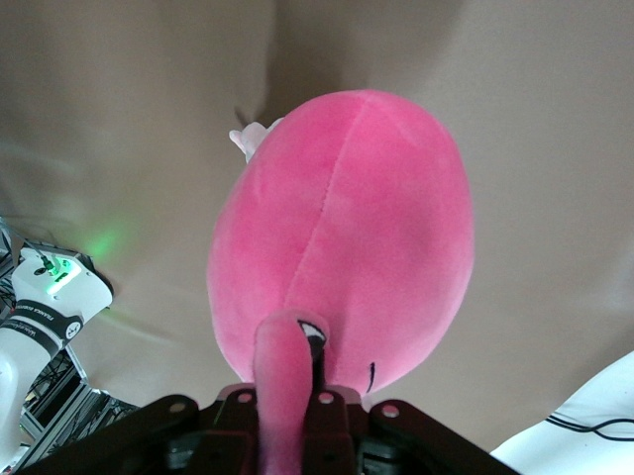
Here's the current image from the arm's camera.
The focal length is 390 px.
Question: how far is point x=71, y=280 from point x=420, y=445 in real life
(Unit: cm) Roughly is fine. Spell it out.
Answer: Eighty-four centimetres

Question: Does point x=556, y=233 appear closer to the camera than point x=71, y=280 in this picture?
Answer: Yep

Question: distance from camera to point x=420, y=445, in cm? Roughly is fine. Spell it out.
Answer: Ten centimetres

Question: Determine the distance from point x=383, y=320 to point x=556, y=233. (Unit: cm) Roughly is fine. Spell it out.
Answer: Forty-one centimetres

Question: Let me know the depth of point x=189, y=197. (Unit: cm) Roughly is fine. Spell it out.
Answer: Sixty centimetres

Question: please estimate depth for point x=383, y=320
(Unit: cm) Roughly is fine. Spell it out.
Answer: Sixteen centimetres

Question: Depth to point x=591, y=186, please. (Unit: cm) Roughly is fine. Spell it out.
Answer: Forty-two centimetres

